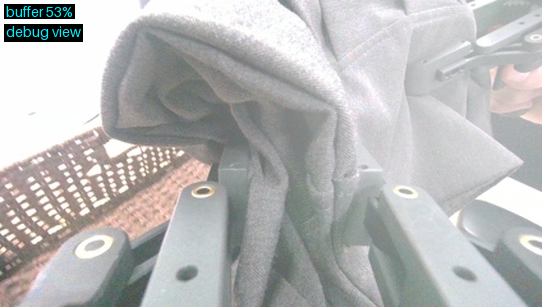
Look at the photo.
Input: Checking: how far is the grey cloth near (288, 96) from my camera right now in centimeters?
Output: The grey cloth near (288, 96) is at a depth of 7 centimetres.
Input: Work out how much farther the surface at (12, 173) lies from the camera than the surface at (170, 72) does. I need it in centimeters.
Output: From the camera, the surface at (12, 173) is more distant than the surface at (170, 72) by 18 centimetres.
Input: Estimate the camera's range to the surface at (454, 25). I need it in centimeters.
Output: Looking through the camera, the surface at (454, 25) is about 17 centimetres away.
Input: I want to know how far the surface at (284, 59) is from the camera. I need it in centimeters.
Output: The surface at (284, 59) lies at roughly 6 centimetres from the camera.
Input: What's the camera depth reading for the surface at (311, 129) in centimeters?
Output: The depth at the surface at (311, 129) is 8 centimetres.
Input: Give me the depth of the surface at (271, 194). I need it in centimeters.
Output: The surface at (271, 194) lies at roughly 8 centimetres from the camera.
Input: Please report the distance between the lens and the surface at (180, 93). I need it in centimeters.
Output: The camera is separated from the surface at (180, 93) by 9 centimetres.
